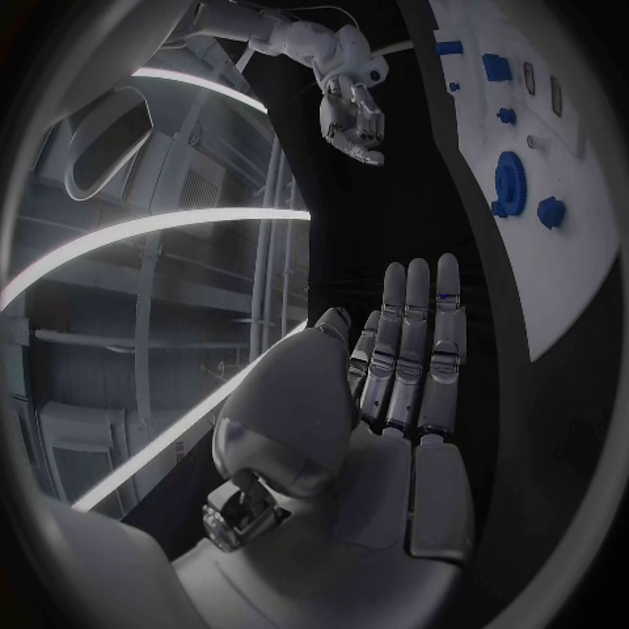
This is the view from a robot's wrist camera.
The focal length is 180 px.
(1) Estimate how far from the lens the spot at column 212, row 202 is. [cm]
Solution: Around 210.8cm.
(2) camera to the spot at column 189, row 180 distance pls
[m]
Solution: Around 1.768m.
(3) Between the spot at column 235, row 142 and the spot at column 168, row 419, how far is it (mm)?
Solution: Around 3395mm.
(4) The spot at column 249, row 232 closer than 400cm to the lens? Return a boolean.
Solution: True
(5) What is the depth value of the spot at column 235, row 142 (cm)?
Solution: Around 227.0cm.
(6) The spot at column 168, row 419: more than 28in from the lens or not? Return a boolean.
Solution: True
